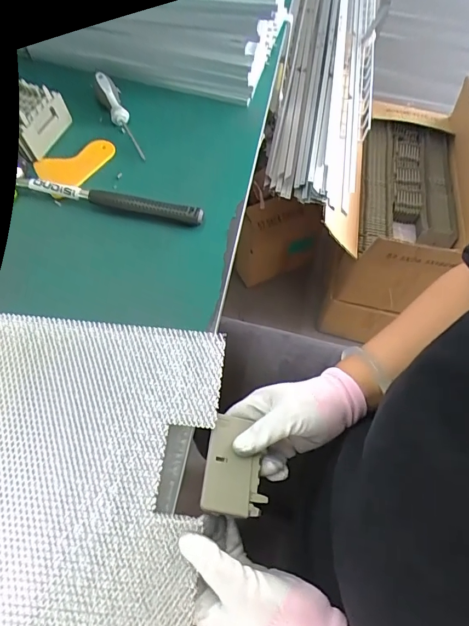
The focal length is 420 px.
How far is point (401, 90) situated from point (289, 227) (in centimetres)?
89.1

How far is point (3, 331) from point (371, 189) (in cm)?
93.2

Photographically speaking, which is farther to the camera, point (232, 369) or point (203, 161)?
point (203, 161)

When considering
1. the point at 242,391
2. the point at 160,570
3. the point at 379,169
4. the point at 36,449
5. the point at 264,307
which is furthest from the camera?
the point at 264,307

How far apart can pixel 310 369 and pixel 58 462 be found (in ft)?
1.088

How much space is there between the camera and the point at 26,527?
0.332m

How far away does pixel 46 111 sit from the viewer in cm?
52.2

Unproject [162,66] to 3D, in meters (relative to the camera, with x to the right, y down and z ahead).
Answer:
(-0.099, -0.340, 0.581)

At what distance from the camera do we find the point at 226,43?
54.6 cm

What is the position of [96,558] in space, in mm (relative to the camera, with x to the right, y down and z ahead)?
(-106, 189, 323)

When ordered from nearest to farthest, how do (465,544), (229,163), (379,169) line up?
1. (465,544)
2. (229,163)
3. (379,169)

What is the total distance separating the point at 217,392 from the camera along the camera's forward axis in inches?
15.46

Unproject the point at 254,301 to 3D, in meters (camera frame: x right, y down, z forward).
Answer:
(0.065, -0.038, 1.365)

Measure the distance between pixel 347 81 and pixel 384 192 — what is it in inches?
10.86

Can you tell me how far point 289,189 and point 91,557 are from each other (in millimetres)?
645

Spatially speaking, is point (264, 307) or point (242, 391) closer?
point (242, 391)

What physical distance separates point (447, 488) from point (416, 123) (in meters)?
1.205

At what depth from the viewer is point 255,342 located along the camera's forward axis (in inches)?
23.80

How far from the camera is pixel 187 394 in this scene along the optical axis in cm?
39.1

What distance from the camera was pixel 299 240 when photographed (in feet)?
4.080

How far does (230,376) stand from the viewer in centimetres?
57.1

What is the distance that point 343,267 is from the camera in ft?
3.345

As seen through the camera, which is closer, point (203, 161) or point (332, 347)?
point (332, 347)
